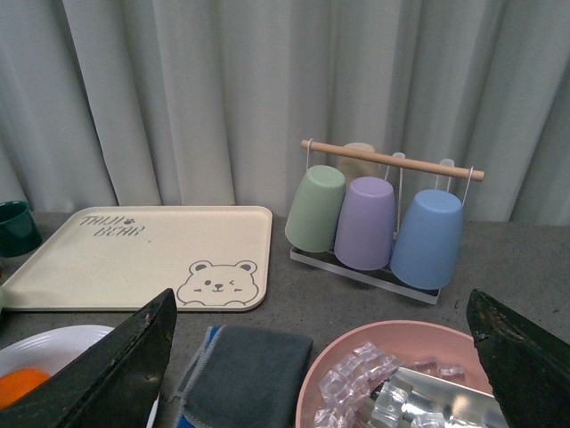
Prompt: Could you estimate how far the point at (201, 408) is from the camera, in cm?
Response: 35.1 cm

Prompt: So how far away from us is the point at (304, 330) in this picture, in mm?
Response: 452 mm

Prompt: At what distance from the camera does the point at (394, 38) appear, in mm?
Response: 527 mm

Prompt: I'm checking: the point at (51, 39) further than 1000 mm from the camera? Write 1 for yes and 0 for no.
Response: 0

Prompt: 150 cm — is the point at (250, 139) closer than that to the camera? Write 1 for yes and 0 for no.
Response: 1

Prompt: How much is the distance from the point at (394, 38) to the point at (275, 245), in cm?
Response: 37.7 cm

